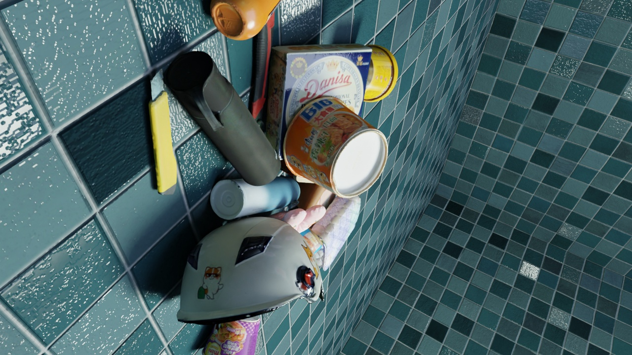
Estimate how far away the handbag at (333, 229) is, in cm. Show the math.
Edge pixels: (358, 197), (317, 263)
Physical span parallel to the image plane ≈ 20.0 cm
Apparent span = √((358 - 317)² + (263 - 197)²) = 78 px
Focal length ≈ 450 px
Distance from the camera = focal length · physical span / apparent span = 450 · 20.0 / 78 = 115.4 cm
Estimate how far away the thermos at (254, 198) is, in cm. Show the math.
Edge pixels: (209, 200), (300, 195)
Physical span parallel to the image plane ≈ 16.1 cm
Apparent span = √((300 - 209)² + (200 - 195)²) = 91 px
Distance from the camera = focal length · physical span / apparent span = 450 · 16.1 / 91 = 79.6 cm
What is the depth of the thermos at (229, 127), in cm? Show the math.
Edge pixels: (177, 56), (275, 178)
Physical span parallel to the image plane ≈ 21.2 cm
Apparent span = √((275 - 177)² + (178 - 56)²) = 156 px
Distance from the camera = focal length · physical span / apparent span = 450 · 21.2 / 156 = 61.2 cm
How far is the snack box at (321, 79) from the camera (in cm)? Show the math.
Edge pixels: (280, 46), (280, 159)
Physical span parallel to the image plane ≈ 19.4 cm
Apparent span = 159 - 46 = 113 px
Distance from the camera = focal length · physical span / apparent span = 450 · 19.4 / 113 = 77.3 cm
